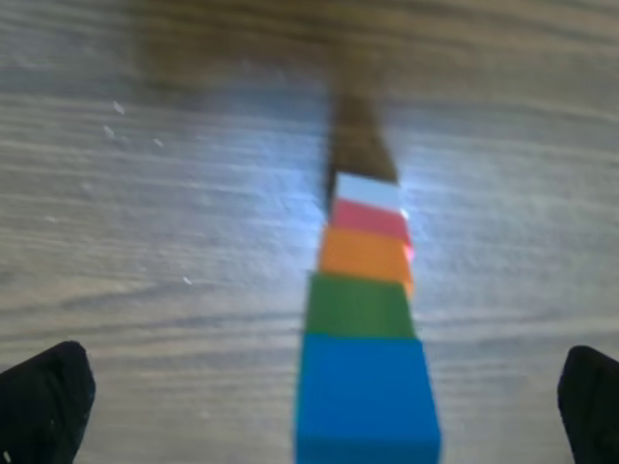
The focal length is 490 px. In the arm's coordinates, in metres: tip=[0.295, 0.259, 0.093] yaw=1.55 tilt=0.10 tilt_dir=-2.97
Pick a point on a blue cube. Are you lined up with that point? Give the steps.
Blue cube: pixel (367, 392)
Spot straight below the gripper: (328, 345)
Error right in the image: about 0.008 m
Error up in the image: about -0.004 m
Image right, in the arm's axes = (cos(yaw), sin(yaw)) = (cos(1.55), sin(1.55)) = (0.021, 1.000)
Image up, in the arm's axes = (-sin(yaw), cos(yaw)) = (-1.000, 0.021)
Move = error right * image right + error up * image up = 0.008 * (0.021, 1.000) + (-0.004) * (-1.000, 0.021) = (0.004, 0.008) m
Goal = tip + move = (0.295, 0.259) + (0.004, 0.008) = (0.299, 0.267) m
Length of the move = sqrt(0.004^2 + 0.008^2) = 0.009 m
Lined up (within 0.02 m)? 0.009 < 0.02, so yes
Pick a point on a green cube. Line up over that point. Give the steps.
Green cube: pixel (361, 306)
Spot straight below the gripper: (328, 345)
Error right in the image: about 0.008 m
Error up in the image: about 0.000 m
Image right, in the arm's axes = (cos(yaw), sin(yaw)) = (cos(1.55), sin(1.55)) = (0.021, 1.000)
Image up, in the arm's axes = (-sin(yaw), cos(yaw)) = (-1.000, 0.021)
Move = error right * image right + error up * image up = 0.008 * (0.021, 1.000) + 0.000 * (-1.000, 0.021) = (0.000, 0.008) m
Goal = tip + move = (0.295, 0.259) + (0.000, 0.008) = (0.295, 0.267) m
Length of the move = sqrt(0.000^2 + 0.008^2) = 0.008 m
Already lined up (within 0.02 m)? 0.008 < 0.02, so yes
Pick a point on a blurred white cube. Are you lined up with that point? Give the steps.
Blurred white cube: pixel (367, 188)
Spot straight below the gripper: (328, 345)
Error right in the image: about 0.012 m
Error up in the image: about 0.005 m
Image right, in the arm's axes = (cos(yaw), sin(yaw)) = (cos(1.55), sin(1.55)) = (0.021, 1.000)
Image up, in the arm's axes = (-sin(yaw), cos(yaw)) = (-1.000, 0.021)
Move = error right * image right + error up * image up = 0.012 * (0.021, 1.000) + 0.005 * (-1.000, 0.021) = (-0.005, 0.012) m
Goal = tip + move = (0.295, 0.259) + (-0.005, 0.012) = (0.290, 0.271) m
Length of the move = sqrt((-0.005)^2 + 0.012^2) = 0.013 m
Lined up (within 0.02 m)? 0.013 < 0.02, so yes
